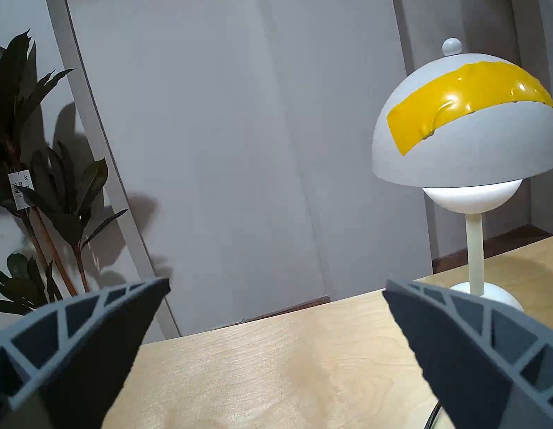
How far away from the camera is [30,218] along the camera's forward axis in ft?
3.784

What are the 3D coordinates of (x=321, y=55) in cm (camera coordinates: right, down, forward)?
(17.7, -62.9, 129.0)

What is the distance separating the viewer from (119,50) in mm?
1326

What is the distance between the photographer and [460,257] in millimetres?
1810

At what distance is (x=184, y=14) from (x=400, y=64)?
0.931 metres

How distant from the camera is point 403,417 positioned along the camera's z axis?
0.315 metres

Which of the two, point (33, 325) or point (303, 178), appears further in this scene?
point (303, 178)

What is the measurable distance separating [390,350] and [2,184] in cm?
126.4

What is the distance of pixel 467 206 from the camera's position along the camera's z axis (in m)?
0.303

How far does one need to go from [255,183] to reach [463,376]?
151.0 centimetres

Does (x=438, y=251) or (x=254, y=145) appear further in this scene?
(x=438, y=251)

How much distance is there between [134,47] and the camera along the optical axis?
1.330m

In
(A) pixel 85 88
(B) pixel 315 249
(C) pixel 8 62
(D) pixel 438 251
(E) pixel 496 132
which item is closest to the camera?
(E) pixel 496 132

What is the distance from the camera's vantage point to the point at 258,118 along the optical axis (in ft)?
4.855

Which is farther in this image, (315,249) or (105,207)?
(315,249)

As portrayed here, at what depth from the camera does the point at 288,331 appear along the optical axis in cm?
47.6

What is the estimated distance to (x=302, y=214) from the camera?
1640 mm

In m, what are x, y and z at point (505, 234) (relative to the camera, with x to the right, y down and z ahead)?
(1.351, 0.134, 1.888)

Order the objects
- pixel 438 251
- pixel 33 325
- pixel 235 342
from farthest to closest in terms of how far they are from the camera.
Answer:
1. pixel 438 251
2. pixel 235 342
3. pixel 33 325

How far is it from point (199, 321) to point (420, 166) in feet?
5.489

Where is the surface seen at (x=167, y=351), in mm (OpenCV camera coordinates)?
(-160, 202, 496)

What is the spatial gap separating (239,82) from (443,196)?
1289 mm
